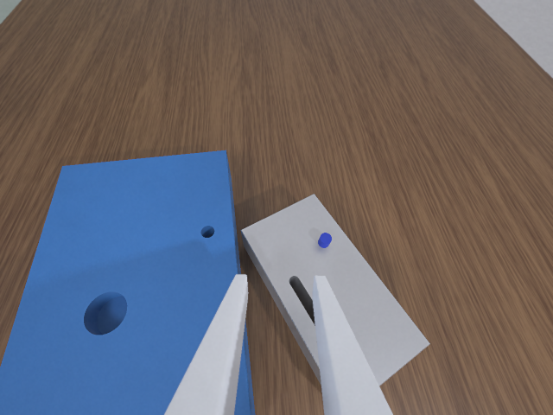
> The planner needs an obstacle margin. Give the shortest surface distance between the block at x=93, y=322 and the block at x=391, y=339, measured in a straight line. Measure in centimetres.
Approx. 0.5cm
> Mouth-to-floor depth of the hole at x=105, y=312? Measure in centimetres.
Approx. 1.4cm
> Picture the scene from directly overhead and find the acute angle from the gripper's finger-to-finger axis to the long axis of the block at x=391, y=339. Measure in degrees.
Approx. 59°
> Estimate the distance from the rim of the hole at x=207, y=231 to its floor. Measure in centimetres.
Approx. 1.5cm
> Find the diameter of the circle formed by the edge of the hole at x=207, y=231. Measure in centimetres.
Approx. 1.0cm
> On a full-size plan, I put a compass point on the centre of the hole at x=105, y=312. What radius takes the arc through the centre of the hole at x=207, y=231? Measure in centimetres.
Approx. 7.6cm
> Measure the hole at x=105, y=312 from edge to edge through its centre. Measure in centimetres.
Approx. 2.4cm
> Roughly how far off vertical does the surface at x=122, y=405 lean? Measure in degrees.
Approx. 90°
